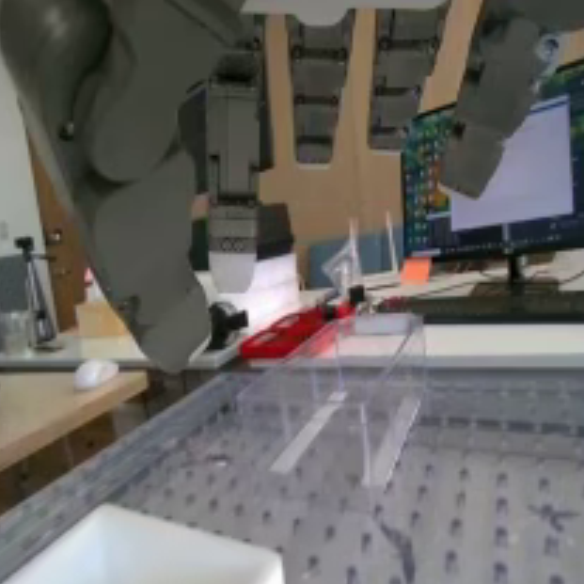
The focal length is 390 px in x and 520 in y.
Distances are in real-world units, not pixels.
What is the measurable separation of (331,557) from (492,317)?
0.701m

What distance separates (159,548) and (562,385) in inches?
14.29

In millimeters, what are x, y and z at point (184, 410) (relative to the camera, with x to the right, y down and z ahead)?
(-133, 111, 484)

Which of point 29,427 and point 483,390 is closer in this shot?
point 483,390

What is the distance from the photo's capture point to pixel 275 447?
0.295 meters

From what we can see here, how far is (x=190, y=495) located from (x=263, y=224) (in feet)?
3.527

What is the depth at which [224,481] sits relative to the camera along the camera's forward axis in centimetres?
32.4

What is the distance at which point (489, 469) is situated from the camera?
27.2 centimetres

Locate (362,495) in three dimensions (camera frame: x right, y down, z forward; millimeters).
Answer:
(48, 104, 262)

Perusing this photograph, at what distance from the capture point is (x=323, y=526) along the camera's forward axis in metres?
0.253

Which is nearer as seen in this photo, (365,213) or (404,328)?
(404,328)

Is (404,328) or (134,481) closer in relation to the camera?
(134,481)

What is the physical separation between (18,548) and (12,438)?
1.238 ft

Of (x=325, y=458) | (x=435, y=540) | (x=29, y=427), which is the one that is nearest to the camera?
(x=435, y=540)

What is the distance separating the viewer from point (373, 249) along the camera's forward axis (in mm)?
2593

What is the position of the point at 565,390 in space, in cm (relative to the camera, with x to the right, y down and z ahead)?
(25.0, 6.8, 34.4)

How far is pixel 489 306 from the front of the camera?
863 mm

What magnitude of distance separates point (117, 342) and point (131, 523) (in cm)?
104.0

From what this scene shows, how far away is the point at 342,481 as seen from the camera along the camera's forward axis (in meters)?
0.268

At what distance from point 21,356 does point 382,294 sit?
1.153m

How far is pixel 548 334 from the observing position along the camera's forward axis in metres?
0.691

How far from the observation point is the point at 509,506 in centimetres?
23.8

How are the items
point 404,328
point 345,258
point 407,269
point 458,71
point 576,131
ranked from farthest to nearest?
point 458,71 > point 345,258 > point 407,269 > point 576,131 > point 404,328
